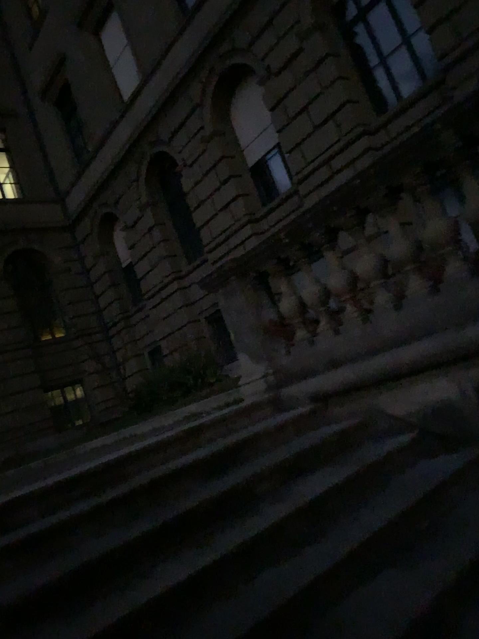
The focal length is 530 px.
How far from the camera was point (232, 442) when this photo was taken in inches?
122

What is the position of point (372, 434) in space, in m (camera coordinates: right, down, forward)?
(0.78, 0.71, 3.09)

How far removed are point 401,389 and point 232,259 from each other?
1.66m

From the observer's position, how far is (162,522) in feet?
7.64

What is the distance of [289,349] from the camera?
3.95m

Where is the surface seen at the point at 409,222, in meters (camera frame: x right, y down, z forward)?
(1.01, -0.53, 3.12)

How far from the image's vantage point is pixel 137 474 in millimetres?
2809

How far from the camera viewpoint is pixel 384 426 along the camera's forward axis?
314cm

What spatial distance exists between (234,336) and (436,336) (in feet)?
5.77

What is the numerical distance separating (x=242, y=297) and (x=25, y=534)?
2398mm

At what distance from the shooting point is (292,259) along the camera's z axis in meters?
3.85

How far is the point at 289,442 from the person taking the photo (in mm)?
3084

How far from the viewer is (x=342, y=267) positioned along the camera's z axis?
11.6 feet

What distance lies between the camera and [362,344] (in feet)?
11.3

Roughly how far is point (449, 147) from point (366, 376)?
1357 millimetres

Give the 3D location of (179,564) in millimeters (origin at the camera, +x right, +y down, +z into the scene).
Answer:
(-221, 951, 2002)
